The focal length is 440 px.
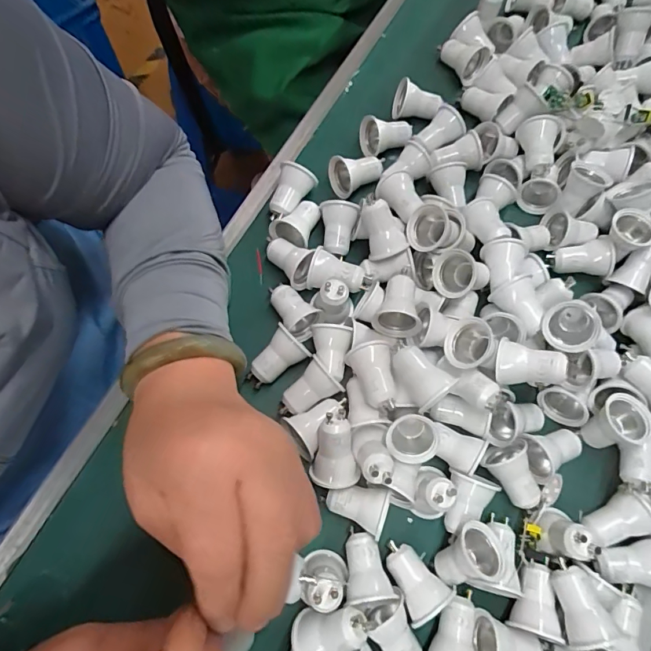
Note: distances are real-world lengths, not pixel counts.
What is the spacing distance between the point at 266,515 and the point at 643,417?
0.27 metres

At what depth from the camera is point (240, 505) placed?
18.1cm

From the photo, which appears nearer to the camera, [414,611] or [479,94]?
[414,611]

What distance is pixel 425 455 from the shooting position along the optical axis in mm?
290

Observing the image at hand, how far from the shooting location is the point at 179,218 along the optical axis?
12.14 inches

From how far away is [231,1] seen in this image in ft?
1.75

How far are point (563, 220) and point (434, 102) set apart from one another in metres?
0.15

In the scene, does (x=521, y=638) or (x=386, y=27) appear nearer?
(x=521, y=638)

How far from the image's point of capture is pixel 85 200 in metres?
0.28

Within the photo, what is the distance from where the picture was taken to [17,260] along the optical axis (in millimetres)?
224

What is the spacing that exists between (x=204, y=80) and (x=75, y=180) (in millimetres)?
444

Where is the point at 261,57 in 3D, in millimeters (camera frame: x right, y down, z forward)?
(-80, -337, 554)

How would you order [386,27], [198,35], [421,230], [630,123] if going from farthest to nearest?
[198,35] → [386,27] → [630,123] → [421,230]

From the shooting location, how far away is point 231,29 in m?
0.56

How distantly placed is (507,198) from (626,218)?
0.09 m

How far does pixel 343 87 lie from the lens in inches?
17.00

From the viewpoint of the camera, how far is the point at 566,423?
324 mm

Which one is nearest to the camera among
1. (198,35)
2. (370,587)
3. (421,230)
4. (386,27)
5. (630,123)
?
(370,587)

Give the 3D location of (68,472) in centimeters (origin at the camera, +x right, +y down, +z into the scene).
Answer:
(-18.5, 10.5, 31.7)

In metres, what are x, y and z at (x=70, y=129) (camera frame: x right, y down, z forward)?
(-0.148, -0.114, 0.257)

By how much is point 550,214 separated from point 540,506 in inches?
9.35

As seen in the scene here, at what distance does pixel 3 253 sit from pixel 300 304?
18.0 cm

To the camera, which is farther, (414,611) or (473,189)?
(473,189)
